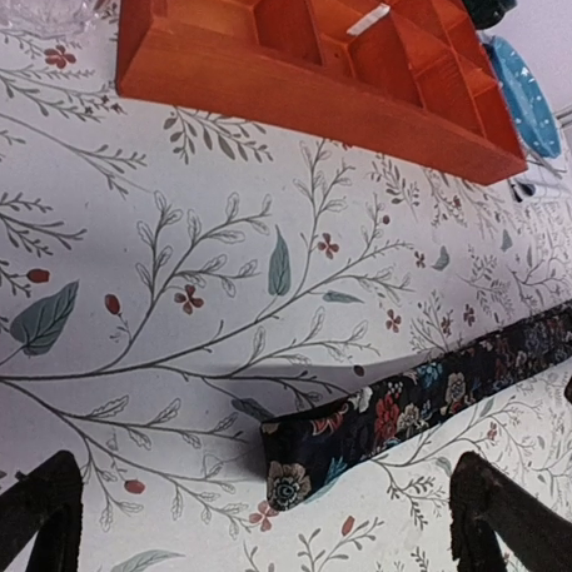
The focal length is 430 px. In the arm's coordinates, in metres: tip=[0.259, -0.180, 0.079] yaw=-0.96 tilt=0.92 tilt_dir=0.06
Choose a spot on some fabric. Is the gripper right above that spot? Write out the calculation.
Fabric: at (312, 446)
Going straight down, the gripper lands at: (158, 446)
Gap right in the image ~ 0.046 m
Gap up in the image ~ 0.002 m
Image right, in the arm's axes = (cos(yaw), sin(yaw)) = (cos(-0.96), sin(-0.96)) = (0.574, -0.819)
Image up, in the arm's axes = (-sin(yaw), cos(yaw)) = (0.819, 0.574)
Move = gap right * image right + gap up * image up = 0.046 * (0.574, -0.819) + 0.002 * (0.819, 0.574) = (0.028, -0.037) m
New position = tip + move = (0.259, -0.180) + (0.028, -0.037) = (0.287, -0.217) m
Length of the move = sqrt(0.028**2 + (-0.037)**2) = 0.046 m
Lined up (within 0.02 m)? 0.046 >= 0.02, so no
